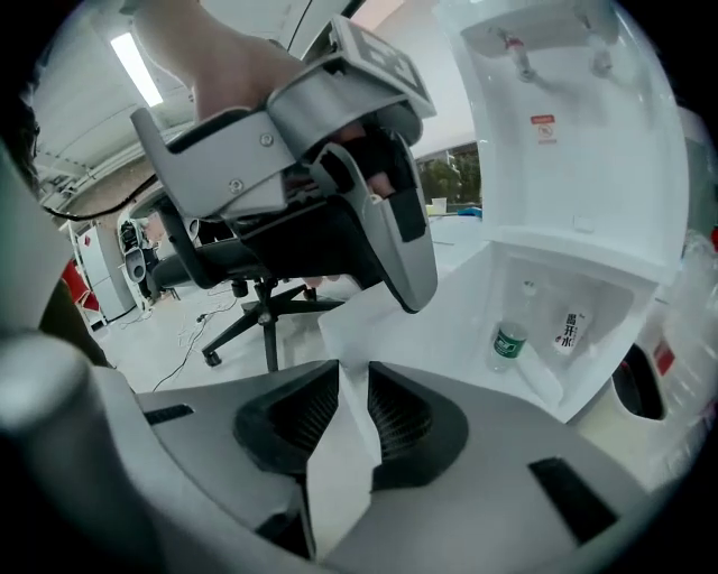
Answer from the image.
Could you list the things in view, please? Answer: Grippers, a hand, a water dispenser, a bottle, a wheeled chair base, a ceiling light, cables
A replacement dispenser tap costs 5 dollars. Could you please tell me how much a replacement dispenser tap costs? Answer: 5 dollars
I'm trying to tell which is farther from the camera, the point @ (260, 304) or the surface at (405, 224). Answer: point @ (260, 304)
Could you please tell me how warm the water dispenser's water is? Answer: I can't tell from the photo.
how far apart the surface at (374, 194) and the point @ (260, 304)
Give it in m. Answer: 0.686
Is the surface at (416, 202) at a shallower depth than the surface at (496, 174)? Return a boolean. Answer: True
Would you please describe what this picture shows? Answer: A wide-angle gripper camera view shows a hand holding another grey and black gripper beside a white water dispenser with a bottle in its lower recess, with a wheeled chair base on the pale floor behind.
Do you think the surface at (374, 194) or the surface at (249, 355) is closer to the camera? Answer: surface at (374, 194)
